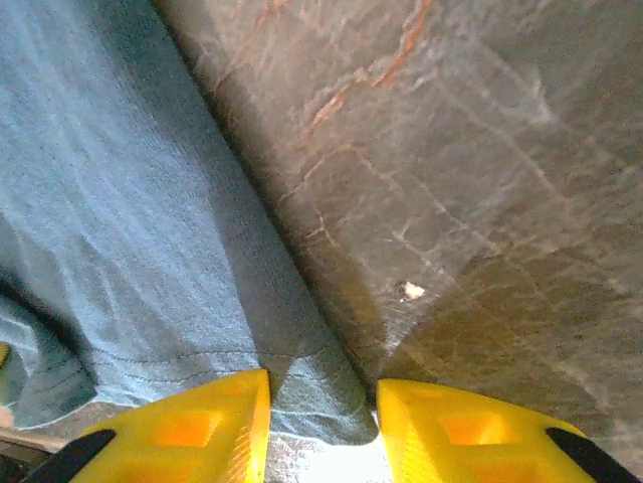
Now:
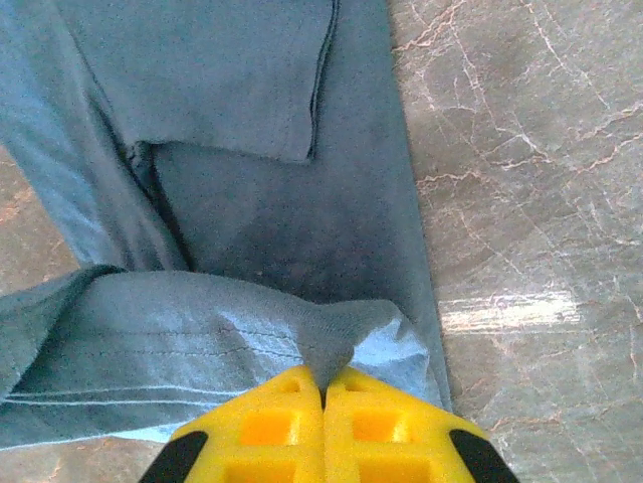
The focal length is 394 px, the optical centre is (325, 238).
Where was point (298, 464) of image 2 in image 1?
on the gripper
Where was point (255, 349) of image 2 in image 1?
moved
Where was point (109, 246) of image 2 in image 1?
out of view
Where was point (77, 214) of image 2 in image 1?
out of view
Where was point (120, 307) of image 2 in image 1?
out of view
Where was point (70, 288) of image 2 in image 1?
moved
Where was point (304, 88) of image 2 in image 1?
out of view
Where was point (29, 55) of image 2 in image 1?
out of view
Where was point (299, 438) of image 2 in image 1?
on the gripper
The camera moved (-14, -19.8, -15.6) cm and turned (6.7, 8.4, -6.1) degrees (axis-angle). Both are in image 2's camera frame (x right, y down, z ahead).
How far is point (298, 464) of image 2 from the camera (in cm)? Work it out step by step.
Match in image 1: it moves with the camera, so can't triangulate
Depth by eye ≈ 5.6 cm
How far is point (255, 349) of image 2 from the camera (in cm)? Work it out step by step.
Match in image 1: it moved, so can't triangulate
Depth by eye ≈ 11.6 cm
